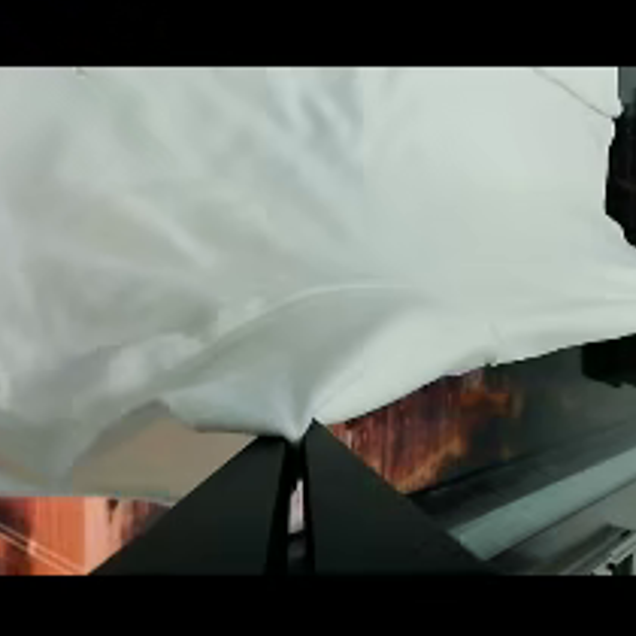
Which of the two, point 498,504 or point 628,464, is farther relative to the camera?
point 628,464

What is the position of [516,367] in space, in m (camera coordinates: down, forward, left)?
(0.043, 0.634, -0.171)

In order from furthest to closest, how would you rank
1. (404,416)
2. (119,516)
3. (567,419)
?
(567,419)
(404,416)
(119,516)

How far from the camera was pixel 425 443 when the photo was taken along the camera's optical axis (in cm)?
53.8

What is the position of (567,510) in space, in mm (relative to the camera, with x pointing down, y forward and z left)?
(188, 716, -244)

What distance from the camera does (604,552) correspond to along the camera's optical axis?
0.768 metres

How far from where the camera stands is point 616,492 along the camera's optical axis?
81.5 cm

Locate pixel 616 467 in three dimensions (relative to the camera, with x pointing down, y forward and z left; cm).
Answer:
(16.5, 80.8, -32.8)

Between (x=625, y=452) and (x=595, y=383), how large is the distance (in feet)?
0.398

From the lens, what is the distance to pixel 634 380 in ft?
2.768

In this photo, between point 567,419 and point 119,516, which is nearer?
point 119,516

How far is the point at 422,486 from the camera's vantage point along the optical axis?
54.1 cm

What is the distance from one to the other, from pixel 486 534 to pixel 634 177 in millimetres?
409

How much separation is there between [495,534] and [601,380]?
0.257 m

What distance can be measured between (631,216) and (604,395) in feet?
0.623

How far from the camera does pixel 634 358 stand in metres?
0.840

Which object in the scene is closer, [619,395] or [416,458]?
[416,458]

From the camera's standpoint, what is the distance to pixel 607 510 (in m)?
0.797

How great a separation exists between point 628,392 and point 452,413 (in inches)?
14.81

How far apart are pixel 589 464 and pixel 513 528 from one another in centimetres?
17.6

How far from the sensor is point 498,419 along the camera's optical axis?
2.033ft

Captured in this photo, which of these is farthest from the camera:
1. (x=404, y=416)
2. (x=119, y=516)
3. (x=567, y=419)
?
(x=567, y=419)

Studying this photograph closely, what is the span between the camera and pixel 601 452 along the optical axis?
0.791m
